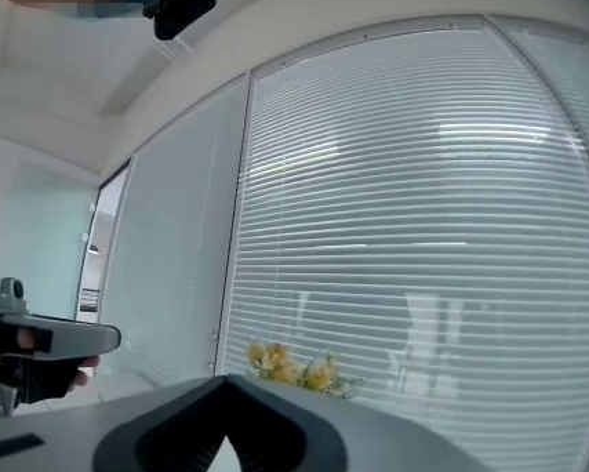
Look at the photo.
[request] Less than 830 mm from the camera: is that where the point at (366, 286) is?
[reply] Yes.
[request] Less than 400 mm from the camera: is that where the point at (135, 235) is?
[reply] No.
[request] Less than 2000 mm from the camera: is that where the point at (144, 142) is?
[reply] Yes.
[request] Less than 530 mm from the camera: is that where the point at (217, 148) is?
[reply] No.
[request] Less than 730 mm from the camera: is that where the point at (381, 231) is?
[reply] Yes.
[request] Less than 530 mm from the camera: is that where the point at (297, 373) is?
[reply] Yes.
